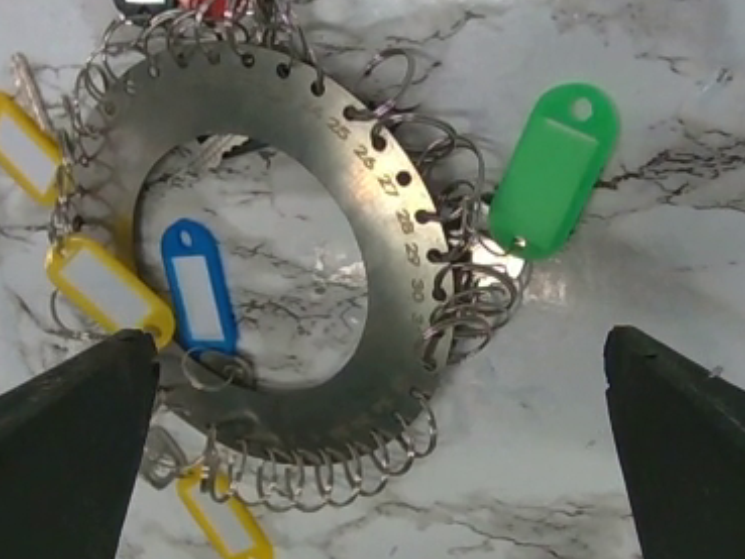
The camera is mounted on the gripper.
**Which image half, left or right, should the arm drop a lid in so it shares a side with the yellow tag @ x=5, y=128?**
left

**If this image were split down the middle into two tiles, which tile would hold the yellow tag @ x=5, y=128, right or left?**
left

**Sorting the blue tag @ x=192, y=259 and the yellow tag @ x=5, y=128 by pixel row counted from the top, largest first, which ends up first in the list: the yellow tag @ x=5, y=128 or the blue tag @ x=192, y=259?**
the blue tag

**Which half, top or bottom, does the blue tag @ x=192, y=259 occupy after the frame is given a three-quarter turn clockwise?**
bottom

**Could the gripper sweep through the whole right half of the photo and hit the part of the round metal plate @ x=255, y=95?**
no

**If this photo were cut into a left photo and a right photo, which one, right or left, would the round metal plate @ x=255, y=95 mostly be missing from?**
right

